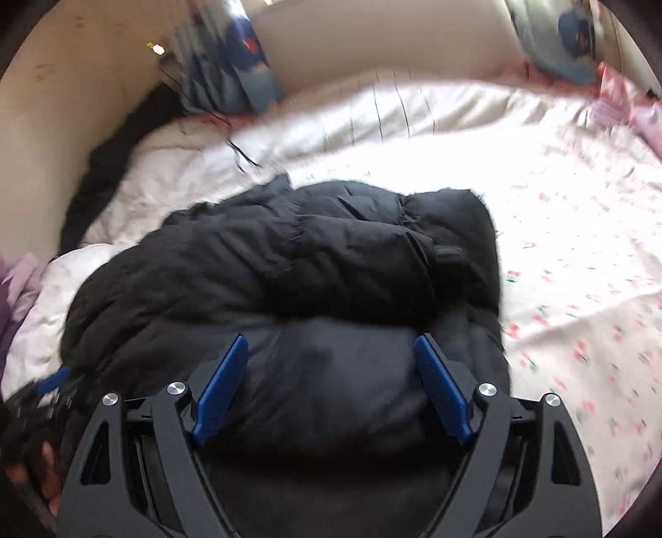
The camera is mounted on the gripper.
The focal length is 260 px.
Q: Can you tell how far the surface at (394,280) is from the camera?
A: roughly 0.134 m
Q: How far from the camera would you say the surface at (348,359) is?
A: roughly 0.115 m
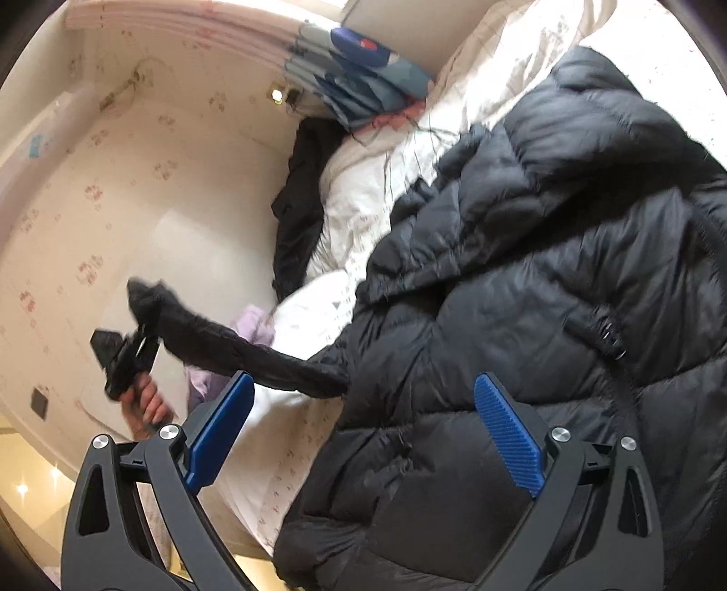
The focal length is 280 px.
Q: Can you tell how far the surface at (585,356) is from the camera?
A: roughly 0.143 m
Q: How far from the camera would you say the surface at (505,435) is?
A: roughly 0.077 m
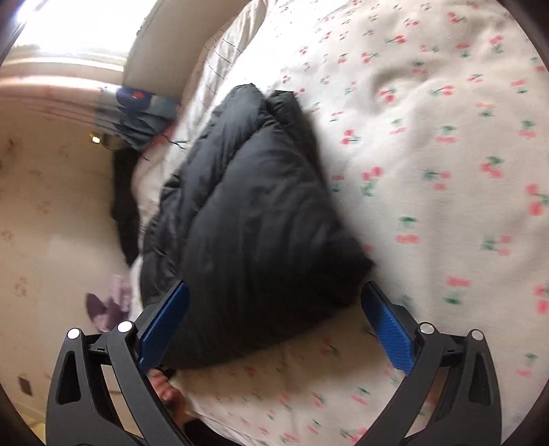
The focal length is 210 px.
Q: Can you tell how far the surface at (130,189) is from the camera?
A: roughly 1.012 m
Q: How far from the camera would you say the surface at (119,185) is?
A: roughly 1.084 m
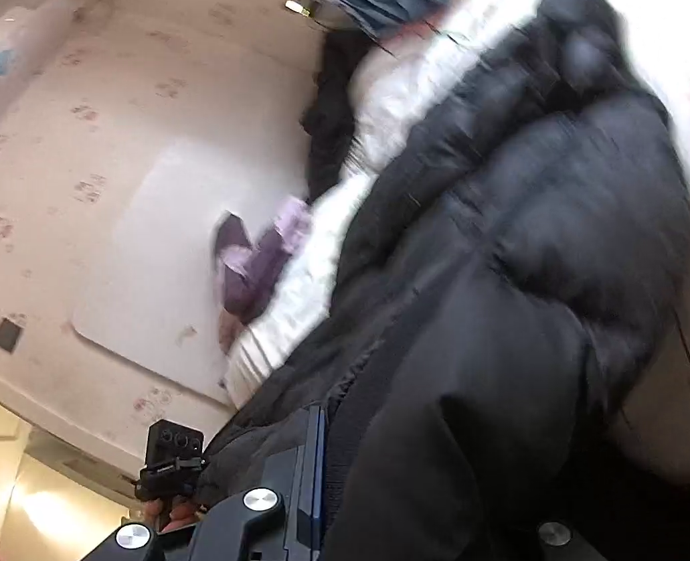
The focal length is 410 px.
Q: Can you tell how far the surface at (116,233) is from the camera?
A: roughly 1.278 m
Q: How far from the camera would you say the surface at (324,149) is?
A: roughly 1.316 m
